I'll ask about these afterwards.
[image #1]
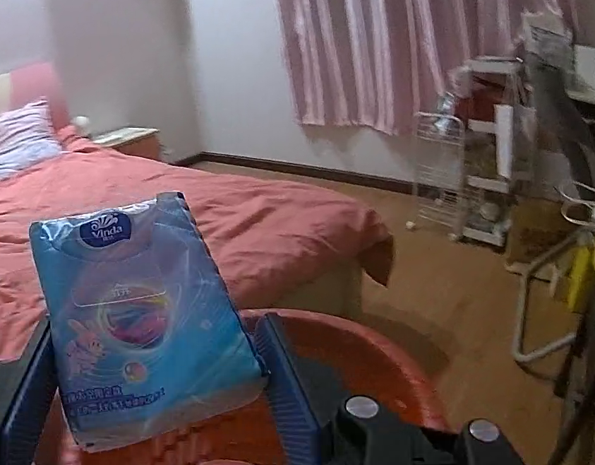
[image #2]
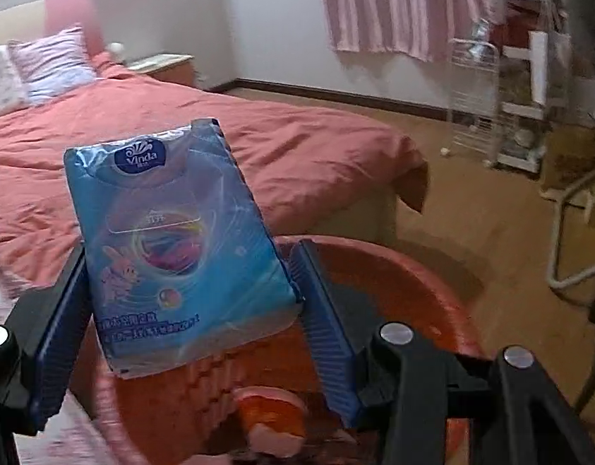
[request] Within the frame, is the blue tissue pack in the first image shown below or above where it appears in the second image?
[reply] Below.
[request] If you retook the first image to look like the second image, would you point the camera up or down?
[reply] Down.
